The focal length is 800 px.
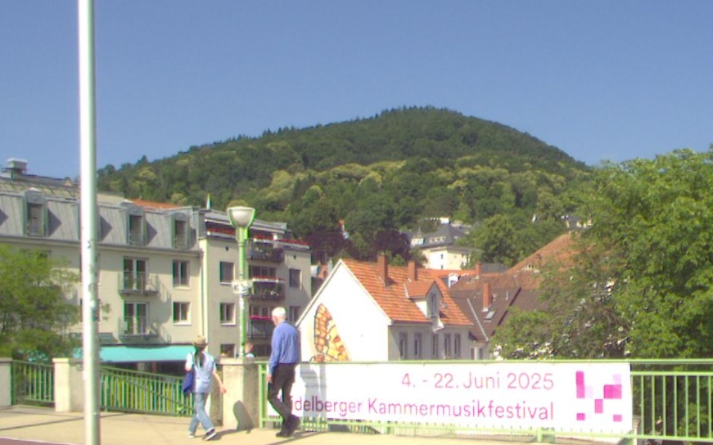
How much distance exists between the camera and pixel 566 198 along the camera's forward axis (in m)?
34.7

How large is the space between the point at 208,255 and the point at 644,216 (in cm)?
3194

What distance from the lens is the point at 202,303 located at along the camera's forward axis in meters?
56.4

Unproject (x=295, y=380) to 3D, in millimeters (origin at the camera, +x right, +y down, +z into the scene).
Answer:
(-887, 2242, 11796)

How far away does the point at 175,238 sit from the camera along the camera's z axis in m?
55.9

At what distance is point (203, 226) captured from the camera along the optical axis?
57342mm

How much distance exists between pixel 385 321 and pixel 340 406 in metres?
38.0

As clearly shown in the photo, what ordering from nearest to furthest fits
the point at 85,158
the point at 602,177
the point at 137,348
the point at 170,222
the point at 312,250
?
1. the point at 85,158
2. the point at 602,177
3. the point at 137,348
4. the point at 170,222
5. the point at 312,250

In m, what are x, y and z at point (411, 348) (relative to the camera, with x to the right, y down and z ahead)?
(3.61, 7.87, 52.10)

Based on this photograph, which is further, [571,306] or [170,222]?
[170,222]

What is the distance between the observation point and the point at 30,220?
49.8 m

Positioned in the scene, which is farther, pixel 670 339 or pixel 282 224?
pixel 282 224

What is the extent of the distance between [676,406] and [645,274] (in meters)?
5.67

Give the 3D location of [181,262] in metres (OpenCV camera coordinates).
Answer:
(-11.71, 2.77, 56.11)

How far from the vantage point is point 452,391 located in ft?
35.7

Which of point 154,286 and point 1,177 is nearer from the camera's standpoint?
point 154,286

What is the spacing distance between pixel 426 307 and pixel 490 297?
1411 cm

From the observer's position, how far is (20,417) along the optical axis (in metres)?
16.0

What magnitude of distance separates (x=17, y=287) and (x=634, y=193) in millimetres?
28279

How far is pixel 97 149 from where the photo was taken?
8357 millimetres

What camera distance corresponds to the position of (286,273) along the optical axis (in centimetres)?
6244

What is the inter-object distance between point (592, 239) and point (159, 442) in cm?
2599

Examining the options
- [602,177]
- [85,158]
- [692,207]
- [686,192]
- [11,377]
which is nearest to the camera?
[85,158]
